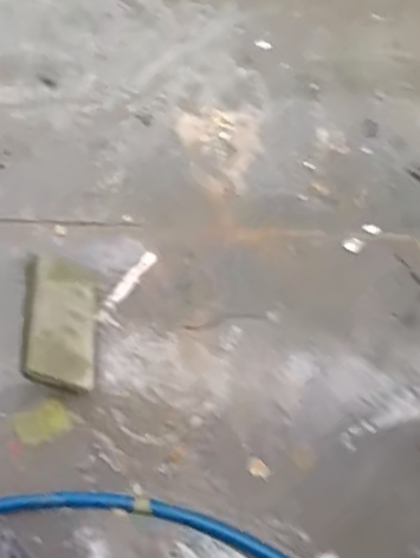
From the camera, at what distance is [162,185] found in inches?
31.23

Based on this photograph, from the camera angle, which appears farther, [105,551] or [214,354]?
[214,354]

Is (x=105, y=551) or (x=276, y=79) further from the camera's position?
(x=276, y=79)

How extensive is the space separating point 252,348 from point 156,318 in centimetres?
10.0

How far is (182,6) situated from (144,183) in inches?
10.57

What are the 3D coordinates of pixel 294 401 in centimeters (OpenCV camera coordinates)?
(7.8, 11.5, 71.3)

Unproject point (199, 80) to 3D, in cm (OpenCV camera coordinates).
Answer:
(-1.4, -24.3, 84.9)

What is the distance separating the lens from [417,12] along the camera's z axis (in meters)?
0.910

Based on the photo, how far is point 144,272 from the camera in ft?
2.464

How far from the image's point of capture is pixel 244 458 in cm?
69.3

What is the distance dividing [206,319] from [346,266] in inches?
6.33

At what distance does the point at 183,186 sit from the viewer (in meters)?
0.792

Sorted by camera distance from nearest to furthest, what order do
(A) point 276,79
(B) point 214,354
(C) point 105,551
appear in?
1. (C) point 105,551
2. (B) point 214,354
3. (A) point 276,79

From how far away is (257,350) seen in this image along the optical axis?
73.0cm

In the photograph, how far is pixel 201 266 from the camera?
0.759m

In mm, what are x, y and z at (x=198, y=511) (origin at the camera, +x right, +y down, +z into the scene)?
(-13, 206, 668)

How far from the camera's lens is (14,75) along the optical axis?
82.6 centimetres

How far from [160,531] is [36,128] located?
45.4 cm

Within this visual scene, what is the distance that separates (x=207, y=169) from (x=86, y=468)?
345 mm

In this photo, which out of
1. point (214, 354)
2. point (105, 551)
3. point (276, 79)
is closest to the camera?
point (105, 551)

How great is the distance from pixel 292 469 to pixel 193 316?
6.78 inches

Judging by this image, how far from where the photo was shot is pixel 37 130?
0.808 m
